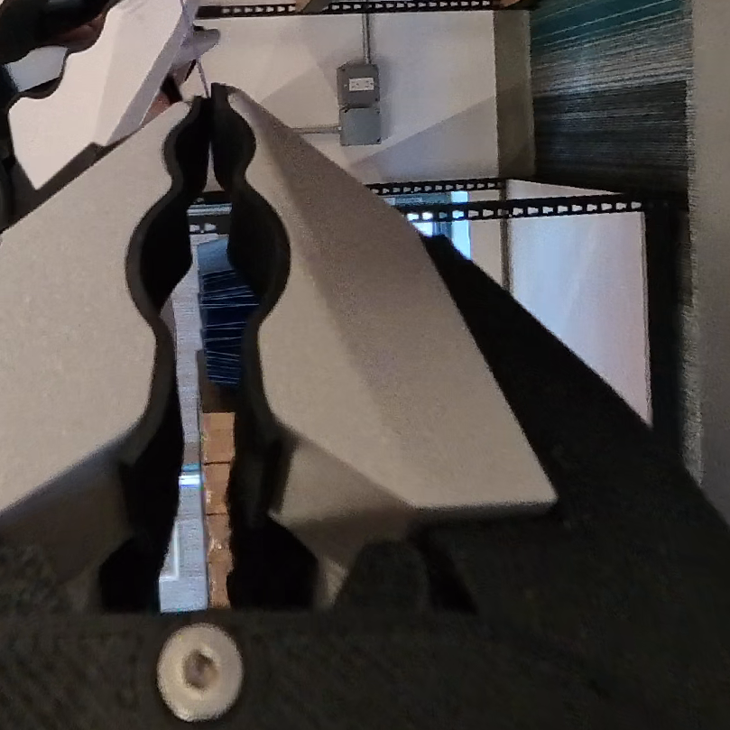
The distance between the camera and the surface at [365, 691] comes out to 5.8 cm.
In this photo, of the surface at [681, 638] and the surface at [146, 294], the more distant one is the surface at [146, 294].
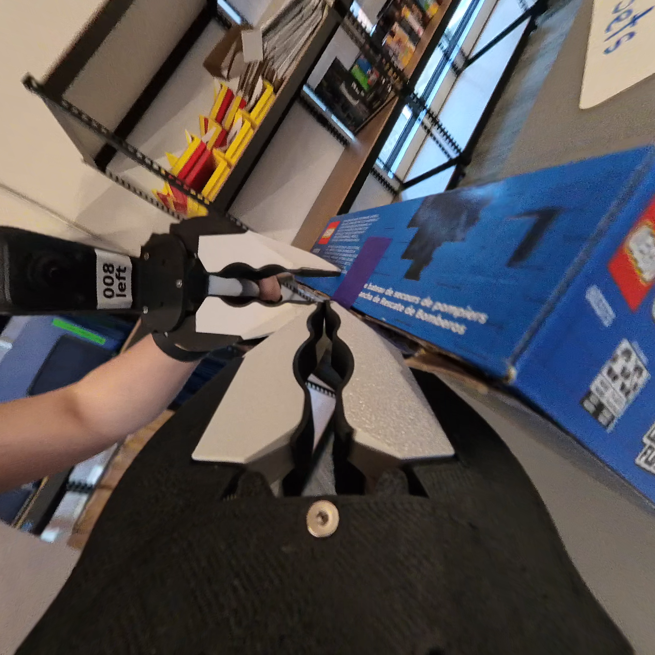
The distance between the camera and the surface at [327, 399] comes out to 173.1 cm.
In this photo, of the surface at [325, 519] and the surface at [301, 478], the more distant one is the surface at [301, 478].
